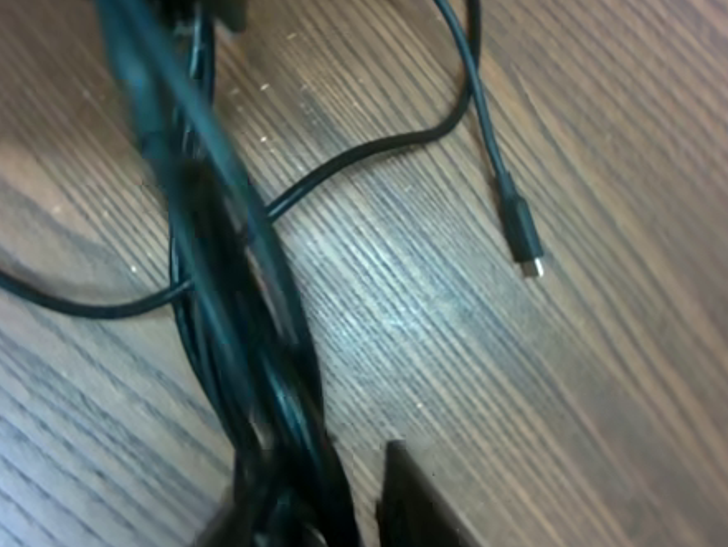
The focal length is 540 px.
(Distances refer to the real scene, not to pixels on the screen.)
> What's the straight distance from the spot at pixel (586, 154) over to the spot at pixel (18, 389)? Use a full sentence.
Taking depth into account, the spot at pixel (586, 154) and the spot at pixel (18, 389) are 22.5 cm apart.
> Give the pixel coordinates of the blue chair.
I don't see the blue chair anywhere in the frame.
